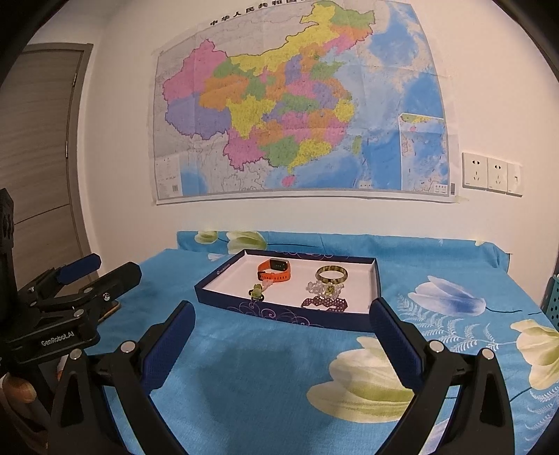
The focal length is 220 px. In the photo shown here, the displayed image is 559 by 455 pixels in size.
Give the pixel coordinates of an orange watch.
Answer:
(275, 270)

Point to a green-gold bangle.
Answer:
[331, 274]

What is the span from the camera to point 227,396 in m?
0.177

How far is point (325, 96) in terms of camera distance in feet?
1.364

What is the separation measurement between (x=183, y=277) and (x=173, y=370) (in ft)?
0.841

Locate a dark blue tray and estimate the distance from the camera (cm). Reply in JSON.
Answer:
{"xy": [280, 317], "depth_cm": 29.3}

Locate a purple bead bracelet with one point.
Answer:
(325, 303)

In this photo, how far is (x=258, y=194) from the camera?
0.554 m

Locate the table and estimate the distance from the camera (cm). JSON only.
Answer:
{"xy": [245, 385], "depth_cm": 19.2}

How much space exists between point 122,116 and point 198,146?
20.93 inches

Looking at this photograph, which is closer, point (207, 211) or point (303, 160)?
point (303, 160)

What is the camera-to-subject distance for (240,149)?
52.8 cm

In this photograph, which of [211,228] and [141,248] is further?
[141,248]

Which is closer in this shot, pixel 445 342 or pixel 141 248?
pixel 445 342

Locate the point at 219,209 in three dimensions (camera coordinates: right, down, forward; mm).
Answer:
(-178, -95, 607)

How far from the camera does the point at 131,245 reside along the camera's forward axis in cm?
82.2

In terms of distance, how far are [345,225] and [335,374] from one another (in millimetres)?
376

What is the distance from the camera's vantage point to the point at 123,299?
0.343m

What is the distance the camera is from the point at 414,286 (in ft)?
1.091

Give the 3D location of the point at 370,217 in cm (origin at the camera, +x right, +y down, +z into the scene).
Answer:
(21.7, -6.0, 48.4)

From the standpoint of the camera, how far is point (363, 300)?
32.5cm

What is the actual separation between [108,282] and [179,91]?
70.2 centimetres

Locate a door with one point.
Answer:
(35,140)
